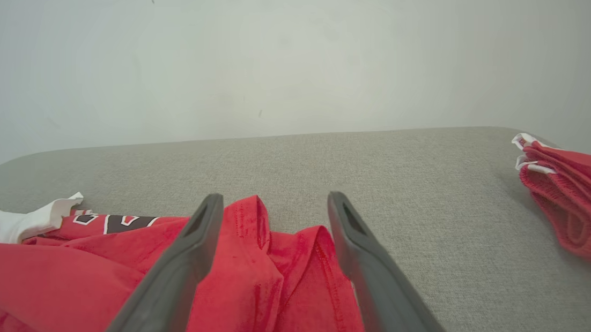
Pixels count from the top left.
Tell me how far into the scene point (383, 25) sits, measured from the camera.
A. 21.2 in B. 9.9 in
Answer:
A
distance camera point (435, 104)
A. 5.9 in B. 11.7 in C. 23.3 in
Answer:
C
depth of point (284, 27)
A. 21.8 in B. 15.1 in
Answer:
A
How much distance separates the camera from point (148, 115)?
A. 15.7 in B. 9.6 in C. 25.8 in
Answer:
C
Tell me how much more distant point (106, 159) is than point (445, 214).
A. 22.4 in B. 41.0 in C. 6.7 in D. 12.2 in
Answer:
C
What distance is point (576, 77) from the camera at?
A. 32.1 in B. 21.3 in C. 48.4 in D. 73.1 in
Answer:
B
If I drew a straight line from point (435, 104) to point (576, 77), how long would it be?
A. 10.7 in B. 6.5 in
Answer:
A
